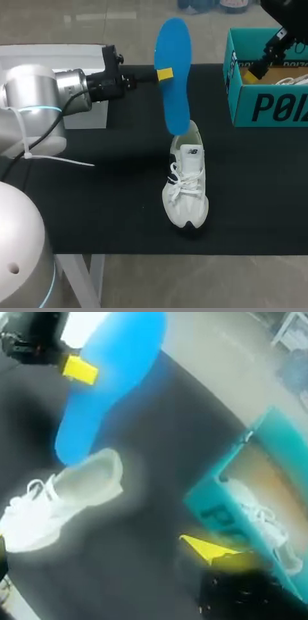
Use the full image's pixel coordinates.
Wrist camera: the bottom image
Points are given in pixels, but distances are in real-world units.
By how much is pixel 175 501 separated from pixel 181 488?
0.033 m

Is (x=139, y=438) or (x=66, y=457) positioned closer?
(x=66, y=457)

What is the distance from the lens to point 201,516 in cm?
51.5

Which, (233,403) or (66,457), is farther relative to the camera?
(233,403)

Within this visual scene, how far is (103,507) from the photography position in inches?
19.54

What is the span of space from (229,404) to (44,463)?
1593 millimetres

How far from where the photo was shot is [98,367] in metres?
0.265

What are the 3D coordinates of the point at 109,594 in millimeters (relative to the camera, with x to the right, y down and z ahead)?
(-76, 263, 436)

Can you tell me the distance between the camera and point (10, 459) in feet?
1.570

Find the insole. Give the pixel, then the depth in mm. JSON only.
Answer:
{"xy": [114, 376], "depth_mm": 263}

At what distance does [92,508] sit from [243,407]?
1654 millimetres

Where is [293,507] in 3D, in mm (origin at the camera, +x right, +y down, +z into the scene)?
(419, 121, 613)

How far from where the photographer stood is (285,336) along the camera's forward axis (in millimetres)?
2095

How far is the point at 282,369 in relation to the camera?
196.3 centimetres

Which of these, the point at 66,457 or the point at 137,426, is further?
the point at 137,426

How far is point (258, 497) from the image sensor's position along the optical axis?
594 millimetres

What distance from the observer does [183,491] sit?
0.553 metres

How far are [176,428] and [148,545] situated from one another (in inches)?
11.63
